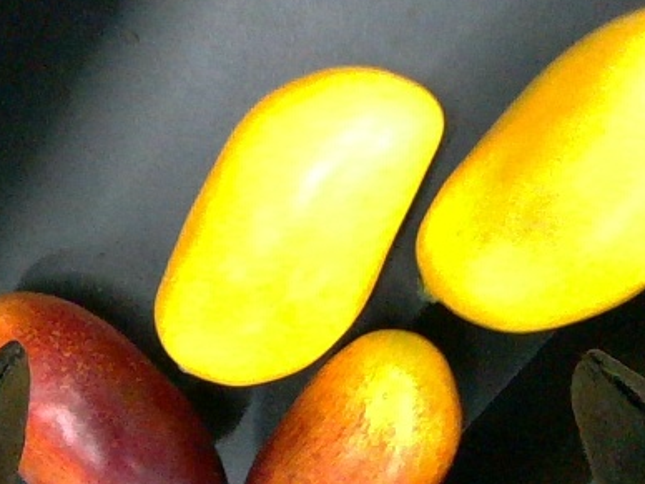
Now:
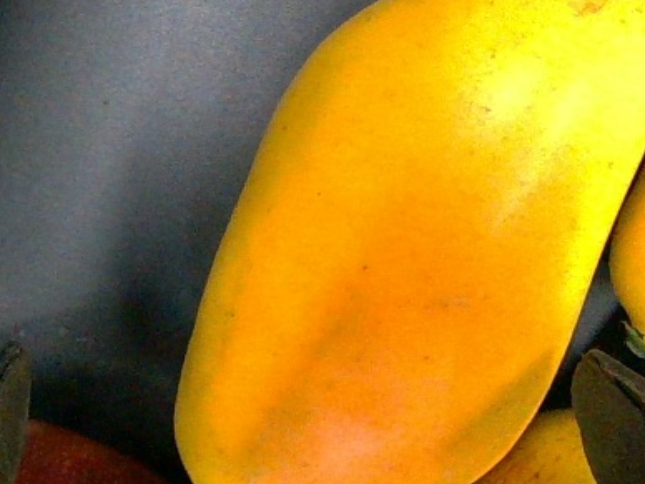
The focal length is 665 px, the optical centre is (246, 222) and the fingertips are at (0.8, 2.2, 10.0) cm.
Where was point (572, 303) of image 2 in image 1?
[371, 268]
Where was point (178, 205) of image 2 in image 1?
[180, 184]
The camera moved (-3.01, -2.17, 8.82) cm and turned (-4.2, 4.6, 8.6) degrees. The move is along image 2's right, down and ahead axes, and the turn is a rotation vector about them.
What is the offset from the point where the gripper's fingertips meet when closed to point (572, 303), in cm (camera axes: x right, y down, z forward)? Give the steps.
Match in image 1: (371, 268)
Lens distortion: small
Without the rotation = (371, 268) rotated by (4.2, -4.6, -8.6) degrees = (318, 204)
Disparity in x = 318 - 572 = -254 px
Pixels from centre = 318 - 246 = 72 px
Depth = (focal length * move right - pixels from centre * move ahead) / disparity = (665 * (-3.01) - 72 * 8.82) / (-254) = (-2001.65 - 635.04) / (-254) = -2636.69 / (-254) = 10.4 cm
Right of the camera = (x - centre x) * depth / focal length = (572 - 246) * 10.4 / 665 = 5.1 cm
Down from the camera = (y - centre y) * depth / focal length = (303 - 222) * 10.4 / 665 = 1.3 cm
Offset = (right, down, depth) - fingertips = (5.1, 1.3, 10.4) - (0.8, 2.2, 10.0) = (4.3, -0.9, 0.4) cm
Between the fingers? maybe
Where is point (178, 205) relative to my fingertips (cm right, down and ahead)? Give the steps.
Match in image 1: (180, 184)
Lens distortion: small
Without the rotation = (180, 184) rotated by (4.2, -4.6, -8.6) degrees = (116, 149)
Disparity in x = 116 - 178 = -62 px
Pixels from centre = 116 - 246 = -130 px
Depth = (focal length * move right - pixels from centre * move ahead) / disparity = (665 * (-3.01) - (-130) * 8.82) / (-62) = (-2001.65 - (-1146.6)) / (-62) = -855.05 / (-62) = 13.8 cm
Right of the camera = (x - centre x) * depth / focal length = (178 - 246) * 13.8 / 665 = -1.4 cm
Down from the camera = (y - centre y) * depth / focal length = (205 - 222) * 13.8 / 665 = -0.4 cm
Offset = (right, down, depth) - fingertips = (-1.4, -0.4, 13.8) - (0.8, 2.2, 10.0) = (-2.2, -2.6, 3.8) cm
Between the fingers? no
